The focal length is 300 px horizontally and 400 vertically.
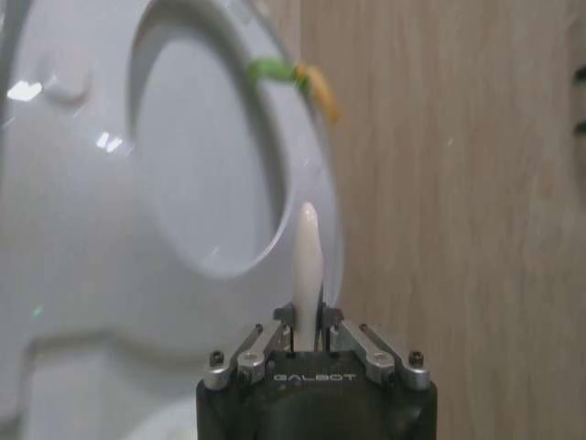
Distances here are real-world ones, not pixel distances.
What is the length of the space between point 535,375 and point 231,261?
561 mm

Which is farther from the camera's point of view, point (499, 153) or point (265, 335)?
point (499, 153)

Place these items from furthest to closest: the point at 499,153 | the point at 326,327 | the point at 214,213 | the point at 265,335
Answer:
the point at 499,153
the point at 214,213
the point at 326,327
the point at 265,335

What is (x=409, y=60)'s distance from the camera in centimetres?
73.6

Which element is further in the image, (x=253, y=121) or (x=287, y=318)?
(x=253, y=121)

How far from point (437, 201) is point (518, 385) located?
0.306 meters

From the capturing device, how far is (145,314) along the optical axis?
0.954ft

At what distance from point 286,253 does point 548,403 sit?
0.512m

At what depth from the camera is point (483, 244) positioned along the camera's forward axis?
1.972 feet

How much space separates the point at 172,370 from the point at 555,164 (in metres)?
0.660

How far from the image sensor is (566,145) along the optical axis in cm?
51.7

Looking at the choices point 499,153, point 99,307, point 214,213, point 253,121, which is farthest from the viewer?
point 499,153

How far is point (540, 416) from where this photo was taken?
0.525 m

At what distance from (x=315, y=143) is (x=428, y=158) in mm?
344

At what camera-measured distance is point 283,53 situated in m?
0.526

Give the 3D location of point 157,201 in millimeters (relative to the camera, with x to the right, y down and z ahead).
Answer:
(-171, -22, 368)

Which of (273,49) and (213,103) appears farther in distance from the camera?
(273,49)

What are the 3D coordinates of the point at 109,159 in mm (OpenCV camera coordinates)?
(-176, -46, 279)

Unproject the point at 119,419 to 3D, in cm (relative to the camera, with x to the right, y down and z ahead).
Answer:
(-17.3, 14.2, 29.0)

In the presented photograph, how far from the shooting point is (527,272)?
0.548 metres

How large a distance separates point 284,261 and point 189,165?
0.164 meters

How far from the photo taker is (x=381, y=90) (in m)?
0.791

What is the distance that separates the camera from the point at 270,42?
20.26 inches
